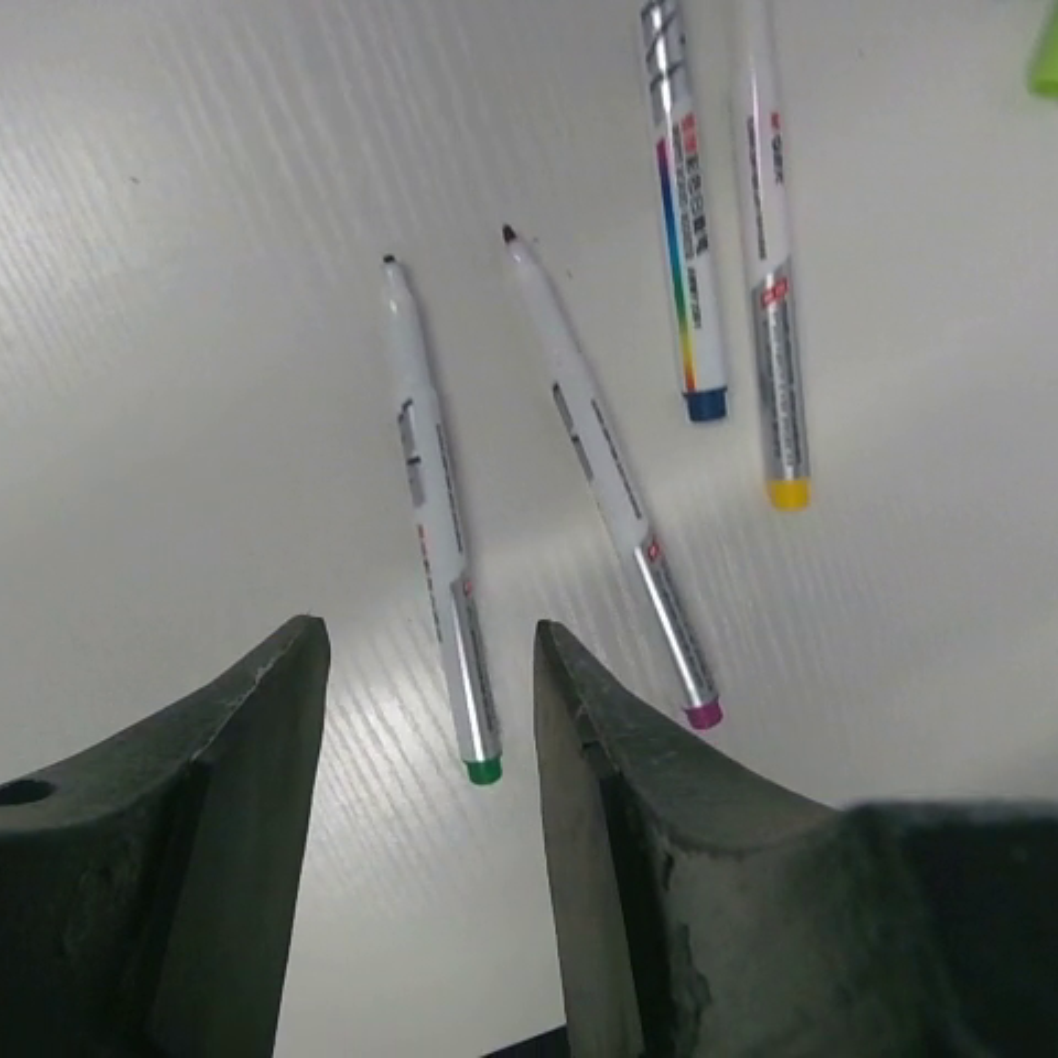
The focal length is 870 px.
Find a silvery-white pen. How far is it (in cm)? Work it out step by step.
Location: (571, 384)
Endpoints: (506, 227), (712, 727)
Span in the image = √((712 - 506)² + (727 - 227)²) = 541 px
Real span ≈ 13.2 cm
Distance from the camera = focal length × real span / span in the image = 870 × 13.2 / 541 = 21.2 cm
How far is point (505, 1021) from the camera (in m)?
0.241
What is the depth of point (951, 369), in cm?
21.2
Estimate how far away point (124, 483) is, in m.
0.203
